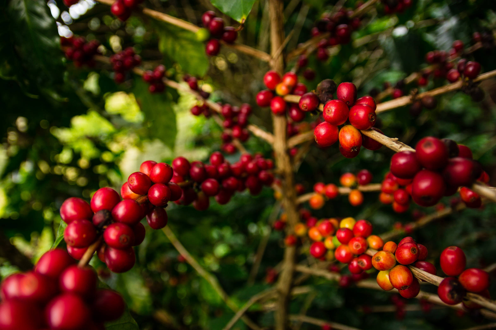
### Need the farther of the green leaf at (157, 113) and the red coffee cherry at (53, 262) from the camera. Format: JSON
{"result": "green leaf"}

